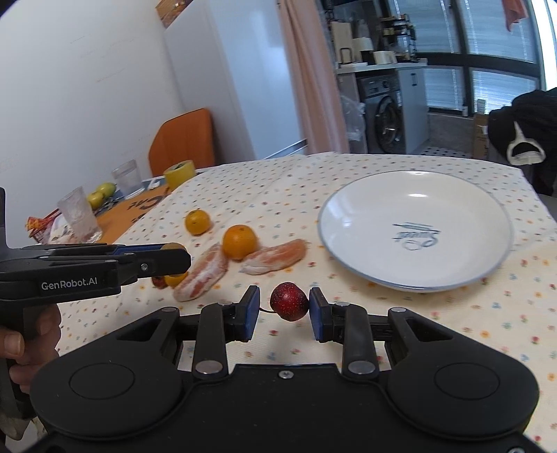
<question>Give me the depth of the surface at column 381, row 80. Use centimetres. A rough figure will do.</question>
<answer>Around 153cm.</answer>
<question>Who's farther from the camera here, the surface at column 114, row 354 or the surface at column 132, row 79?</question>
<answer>I think the surface at column 132, row 79.</answer>
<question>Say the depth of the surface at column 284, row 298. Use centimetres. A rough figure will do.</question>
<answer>Looks like 13cm.</answer>
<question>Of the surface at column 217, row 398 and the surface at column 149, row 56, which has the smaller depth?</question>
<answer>the surface at column 217, row 398</answer>
